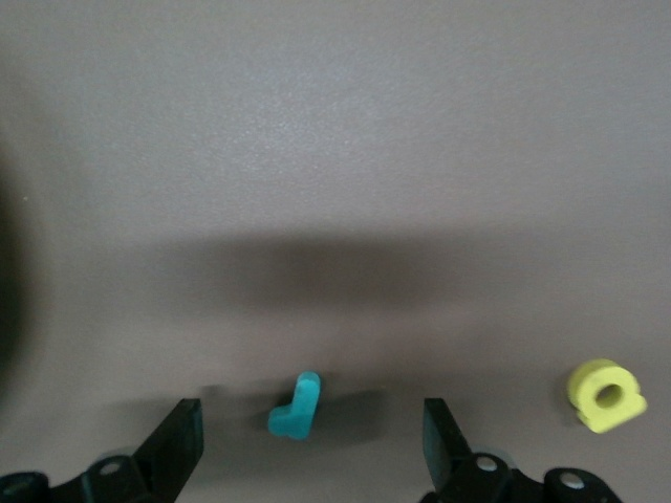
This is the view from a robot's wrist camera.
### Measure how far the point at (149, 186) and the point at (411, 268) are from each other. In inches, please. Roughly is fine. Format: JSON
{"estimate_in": 4}

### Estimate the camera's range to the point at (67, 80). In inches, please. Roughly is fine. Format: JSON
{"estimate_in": 6}

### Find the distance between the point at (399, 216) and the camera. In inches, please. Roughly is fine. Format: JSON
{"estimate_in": 6}

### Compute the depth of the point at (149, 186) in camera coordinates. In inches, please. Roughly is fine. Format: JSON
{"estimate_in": 6}

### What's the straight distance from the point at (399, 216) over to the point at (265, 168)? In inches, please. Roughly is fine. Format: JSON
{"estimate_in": 2}

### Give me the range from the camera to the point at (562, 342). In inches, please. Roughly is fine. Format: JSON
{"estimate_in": 6}

